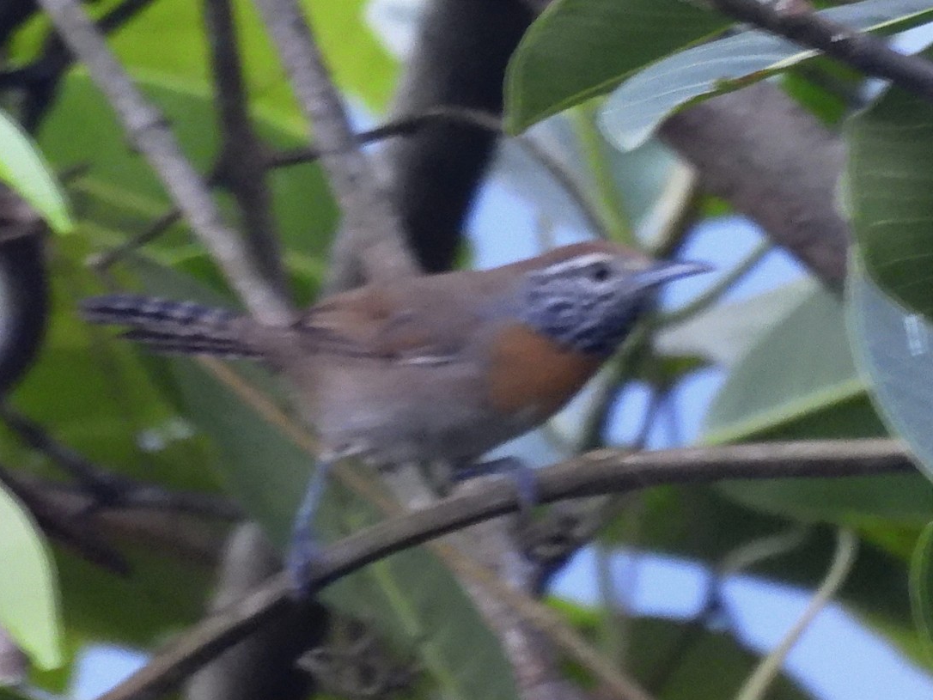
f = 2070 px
Could you work out the distance between the twig at pixel (385,134) and the bird at pixel (426,355), in cm?
=> About 6.8 centimeters.
is the bird at pixel (426,355) thinner than 8.3 centimeters across
Write 1 for yes and 0 for no.
=> 1
Give me the longest visible dimension of the bird at pixel (426,355). Report lengths in cm.
=> About 14.9 centimeters.
How far away does the twig at pixel (385,134) sit from the point where this was shot, in cm?
=> About 45.8 centimeters.
